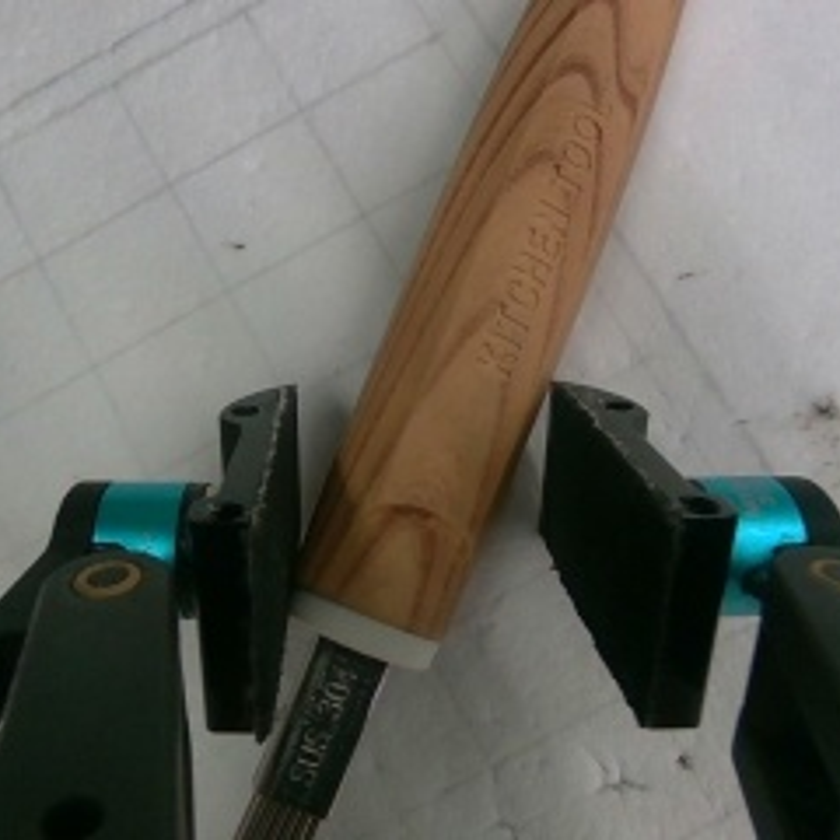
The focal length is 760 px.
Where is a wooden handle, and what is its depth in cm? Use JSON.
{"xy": [519, 232], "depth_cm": 9.2}
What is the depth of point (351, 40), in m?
0.118
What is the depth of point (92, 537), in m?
0.071
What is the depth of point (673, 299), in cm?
10.9
